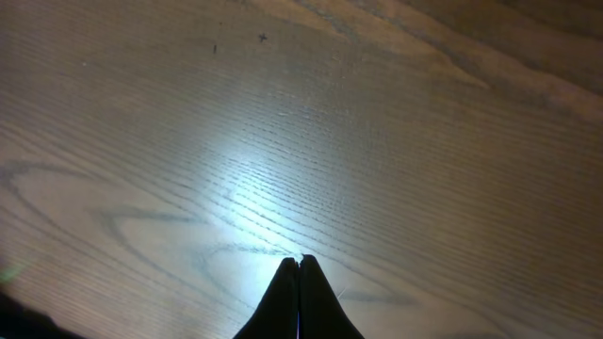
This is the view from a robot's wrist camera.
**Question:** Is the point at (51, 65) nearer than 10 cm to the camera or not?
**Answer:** no

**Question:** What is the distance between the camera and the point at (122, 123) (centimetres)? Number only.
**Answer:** 26.1

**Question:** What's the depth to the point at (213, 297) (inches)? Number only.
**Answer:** 11.7

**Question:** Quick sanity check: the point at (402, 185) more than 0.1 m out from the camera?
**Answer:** yes

